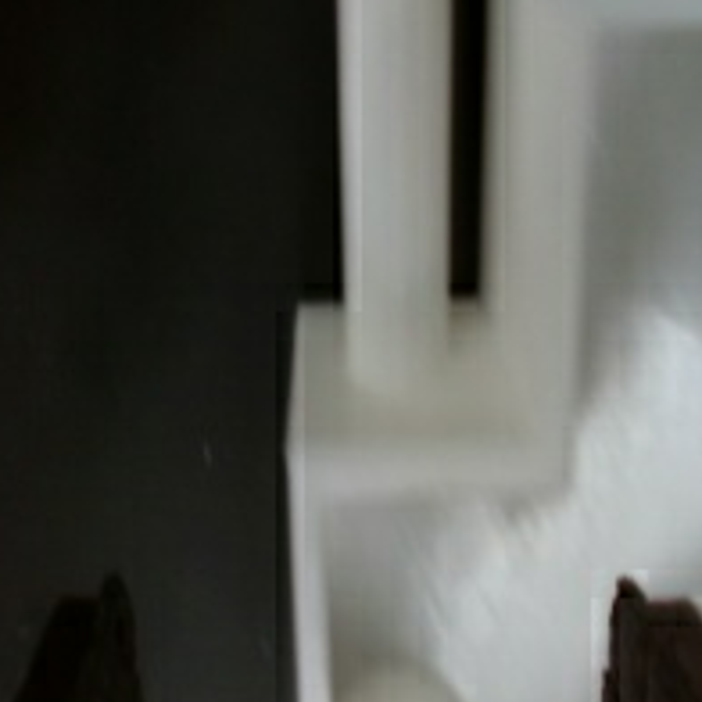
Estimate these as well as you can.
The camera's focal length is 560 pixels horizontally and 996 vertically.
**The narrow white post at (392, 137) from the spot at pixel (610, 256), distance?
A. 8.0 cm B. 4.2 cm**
B

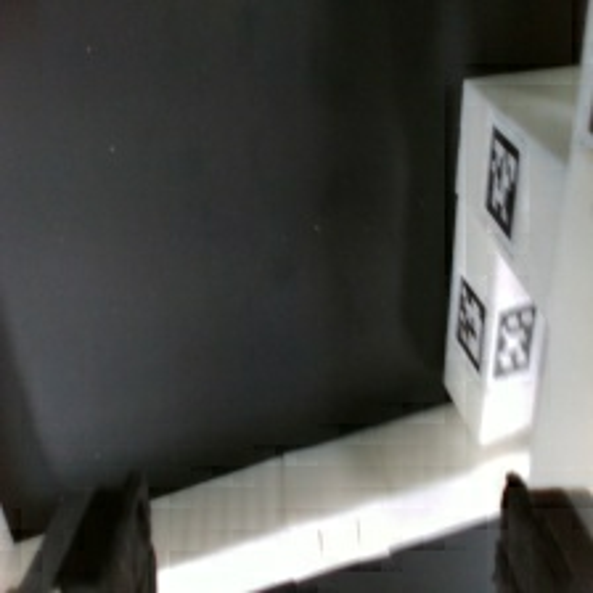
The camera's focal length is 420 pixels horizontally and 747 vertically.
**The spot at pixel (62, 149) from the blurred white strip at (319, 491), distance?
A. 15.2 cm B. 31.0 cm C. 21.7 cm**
A

